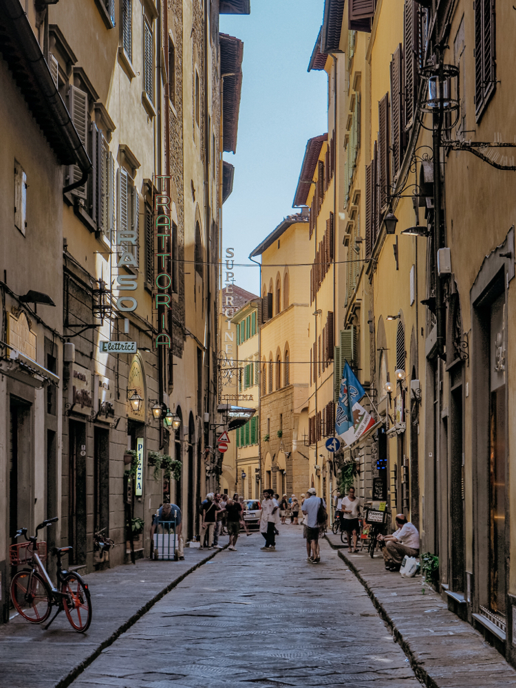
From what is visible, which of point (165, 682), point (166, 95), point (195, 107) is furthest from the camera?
point (195, 107)

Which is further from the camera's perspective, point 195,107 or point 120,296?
point 195,107

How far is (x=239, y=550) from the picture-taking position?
86.6ft

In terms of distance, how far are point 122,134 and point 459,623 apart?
39.3 ft

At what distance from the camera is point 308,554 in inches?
835

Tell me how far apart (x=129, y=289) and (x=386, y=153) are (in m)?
6.37

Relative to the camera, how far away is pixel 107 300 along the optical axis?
701 inches

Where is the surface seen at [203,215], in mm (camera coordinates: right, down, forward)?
(-1794, -4262, 34094)

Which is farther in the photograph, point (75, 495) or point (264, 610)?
point (75, 495)

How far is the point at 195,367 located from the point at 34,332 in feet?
65.0

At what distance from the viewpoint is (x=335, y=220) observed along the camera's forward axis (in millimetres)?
40281

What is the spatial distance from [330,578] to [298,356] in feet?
125

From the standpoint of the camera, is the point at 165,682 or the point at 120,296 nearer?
the point at 165,682

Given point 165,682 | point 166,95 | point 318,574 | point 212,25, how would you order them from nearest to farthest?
point 165,682, point 318,574, point 166,95, point 212,25

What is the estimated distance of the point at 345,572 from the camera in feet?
60.4

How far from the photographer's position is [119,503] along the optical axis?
1914 cm

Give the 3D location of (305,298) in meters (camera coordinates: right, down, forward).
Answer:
(2.59, -2.48, 55.59)

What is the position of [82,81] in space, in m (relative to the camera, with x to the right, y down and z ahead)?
(-2.70, -4.05, 15.84)

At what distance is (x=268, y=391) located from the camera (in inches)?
2437

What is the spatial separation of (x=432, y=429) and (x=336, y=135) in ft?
90.1

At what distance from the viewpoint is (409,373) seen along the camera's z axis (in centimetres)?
1784

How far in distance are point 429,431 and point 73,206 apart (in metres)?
6.07

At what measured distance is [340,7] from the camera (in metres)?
34.1
